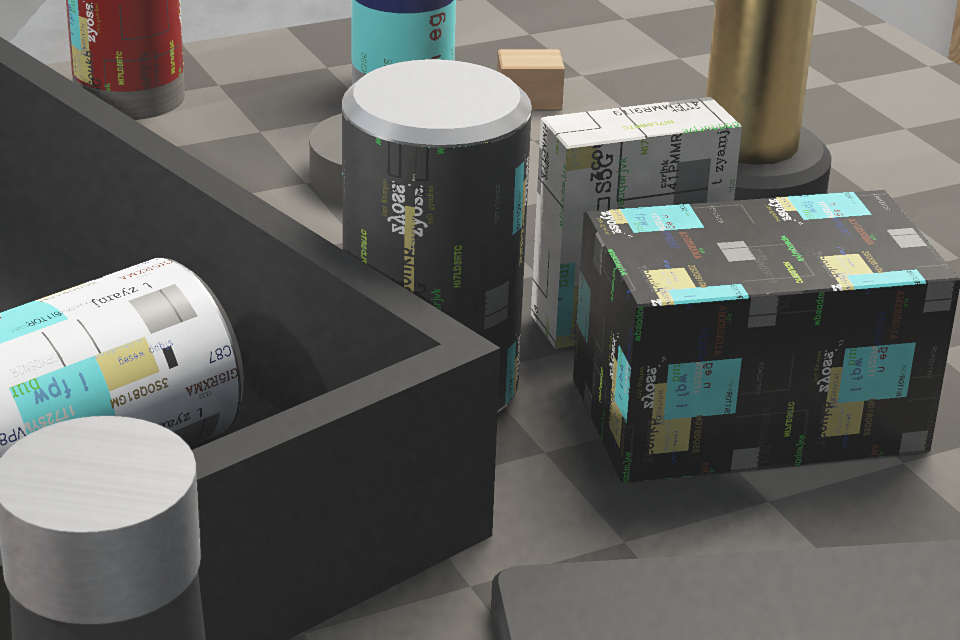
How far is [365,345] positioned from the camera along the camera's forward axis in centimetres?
66.1

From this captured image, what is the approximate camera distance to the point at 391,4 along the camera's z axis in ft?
3.04

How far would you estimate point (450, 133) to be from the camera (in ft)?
2.15

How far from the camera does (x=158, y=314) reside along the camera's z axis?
0.66 meters

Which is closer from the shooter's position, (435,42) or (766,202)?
(766,202)

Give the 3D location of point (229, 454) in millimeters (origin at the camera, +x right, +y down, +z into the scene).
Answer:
(-73, 39, 569)

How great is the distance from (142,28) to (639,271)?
34.3cm

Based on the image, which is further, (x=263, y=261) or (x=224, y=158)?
(x=224, y=158)

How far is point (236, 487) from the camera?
0.57 metres

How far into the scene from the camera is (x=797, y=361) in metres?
0.68

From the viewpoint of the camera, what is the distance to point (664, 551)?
0.66 meters

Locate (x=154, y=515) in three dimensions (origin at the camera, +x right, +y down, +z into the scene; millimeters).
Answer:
(-47, 28, 285)

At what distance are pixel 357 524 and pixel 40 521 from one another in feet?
1.09

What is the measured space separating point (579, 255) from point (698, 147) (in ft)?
0.20

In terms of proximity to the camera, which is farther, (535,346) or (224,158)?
(224,158)

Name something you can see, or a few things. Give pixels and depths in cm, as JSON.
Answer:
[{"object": "can", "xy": [443, 192], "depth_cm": 66.2}, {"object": "box", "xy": [760, 333], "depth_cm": 67.0}]

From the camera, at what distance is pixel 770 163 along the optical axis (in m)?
0.84

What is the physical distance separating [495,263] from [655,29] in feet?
1.32
